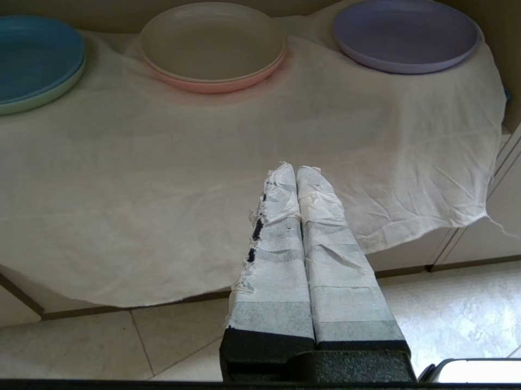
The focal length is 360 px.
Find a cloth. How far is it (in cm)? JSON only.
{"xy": [100, 188], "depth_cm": 40.9}
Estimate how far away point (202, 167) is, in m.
0.421
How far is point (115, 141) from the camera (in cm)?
41.7
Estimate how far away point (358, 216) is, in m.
0.476
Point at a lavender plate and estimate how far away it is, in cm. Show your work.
Position in the image: (406, 37)
Edges: (336, 37), (480, 37)
Size in pixels = 480 - 336 = 144 px
Actual size ≈ 19.6 cm
Distance = focal length * actual size / size in pixels = 360 * 19.6 / 144 = 49.0 cm
